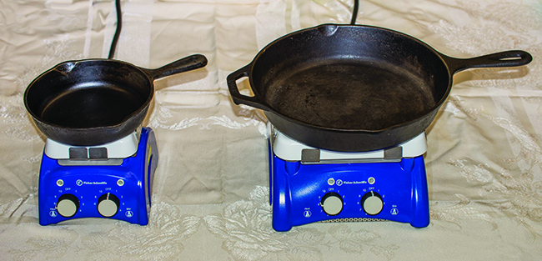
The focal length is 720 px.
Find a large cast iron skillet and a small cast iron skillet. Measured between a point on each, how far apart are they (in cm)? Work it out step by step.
Large cast iron skillet: at (353, 84), depth ≈ 97.5 cm
Small cast iron skillet: at (96, 97), depth ≈ 96.5 cm
Offset in the image plane ≈ 34.8 cm
Depth offset = 97.5 - 96.5 = 1.0 cm
Total distance = √(offset in the image plane² + depth offset²) = √(34.8² + 1.0²) = 34.8 cm
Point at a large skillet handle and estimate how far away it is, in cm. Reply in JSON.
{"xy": [489, 61], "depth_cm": 91.5}
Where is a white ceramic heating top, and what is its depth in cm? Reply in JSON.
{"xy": [304, 150], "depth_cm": 90.7}
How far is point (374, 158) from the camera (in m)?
0.925
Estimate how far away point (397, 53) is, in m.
0.999
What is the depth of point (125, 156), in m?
0.920
